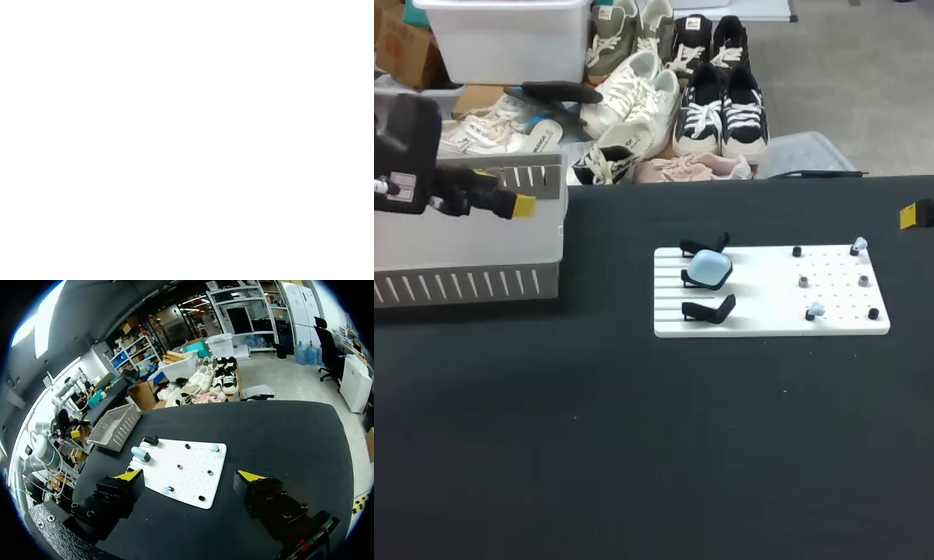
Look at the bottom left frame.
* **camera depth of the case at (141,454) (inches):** 12.6
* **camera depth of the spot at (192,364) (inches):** 44.6
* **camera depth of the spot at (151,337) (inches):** 104.3
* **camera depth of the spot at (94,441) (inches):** 19.1
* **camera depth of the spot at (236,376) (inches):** 33.8
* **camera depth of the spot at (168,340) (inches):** 119.7
